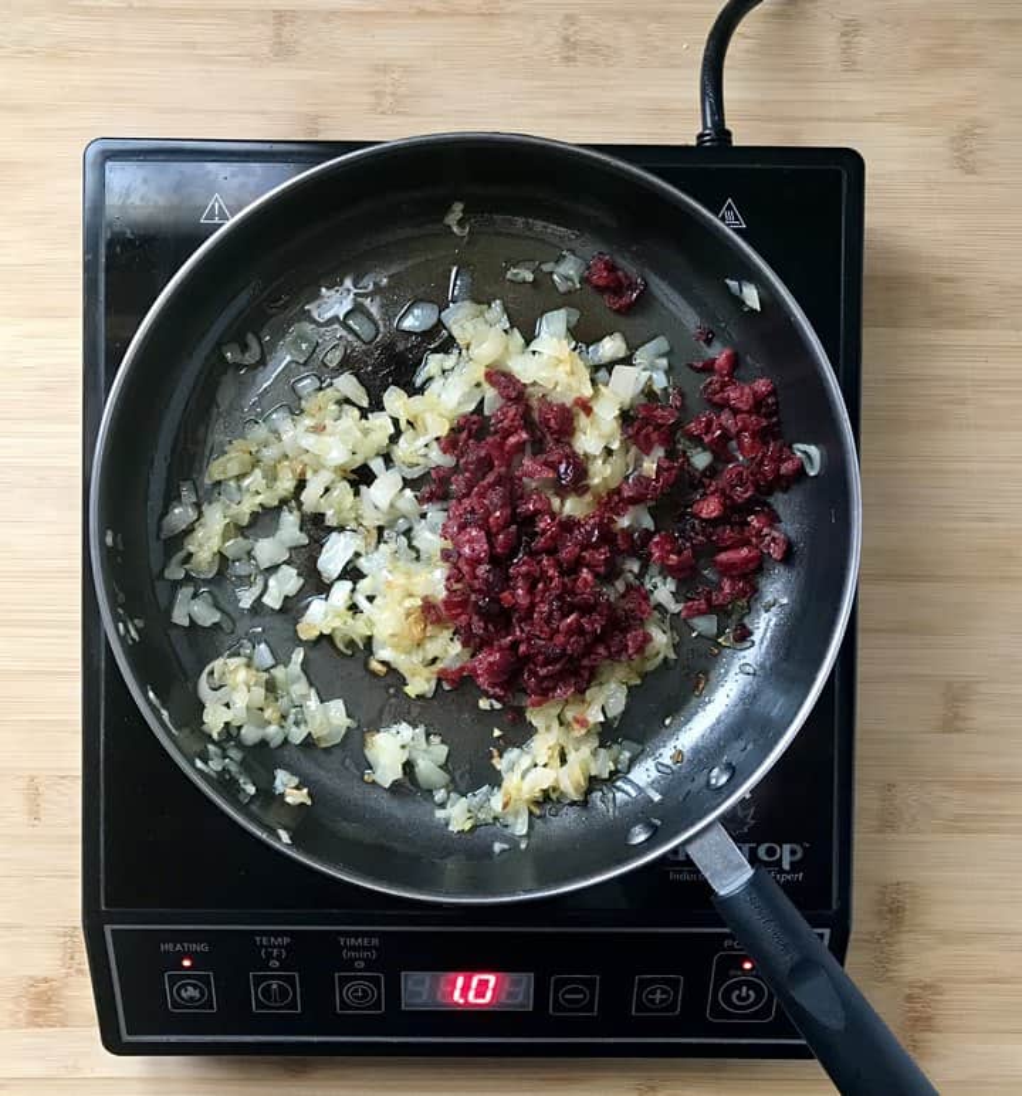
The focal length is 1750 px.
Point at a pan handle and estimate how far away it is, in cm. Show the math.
Pixel: (805, 977)
Edges: (700, 835), (896, 1093)
Span in the image = sqrt((896 - 700)^2 + (1093 - 835)^2) = 324 px
Real span ≈ 10.9 cm
Depth = focal length * real span / span in the image = 1750 * 10.9 / 324 = 58.9 cm
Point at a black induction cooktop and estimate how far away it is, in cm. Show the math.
Pixel: (374, 950)
Edges: (402, 1049), (608, 148)
Span in the image = sqrt((608 - 402)^2 + (1049 - 148)^2) = 924 px
Real span ≈ 34.7 cm
Depth = focal length * real span / span in the image = 1750 * 34.7 / 924 = 65.7 cm
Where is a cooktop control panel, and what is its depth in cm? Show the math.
Pixel: (436, 988)
Edges: (118, 983), (771, 994)
Span in the image = sqrt((771 - 118)^2 + (994 - 983)^2) = 653 px
Real span ≈ 24.7 cm
Depth = focal length * real span / span in the image = 1750 * 24.7 / 653 = 66.2 cm
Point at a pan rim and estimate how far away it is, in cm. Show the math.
Pixel: (639, 182)
Edges: (105, 631), (843, 403)
Span in the image = sqrt((843 - 105)^2 + (631 - 403)^2) = 772 px
Real span ≈ 27.3 cm
Depth = focal length * real span / span in the image = 1750 * 27.3 / 772 = 61.9 cm
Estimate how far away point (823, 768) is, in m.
0.659
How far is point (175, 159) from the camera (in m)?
0.648
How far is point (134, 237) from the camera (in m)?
0.650
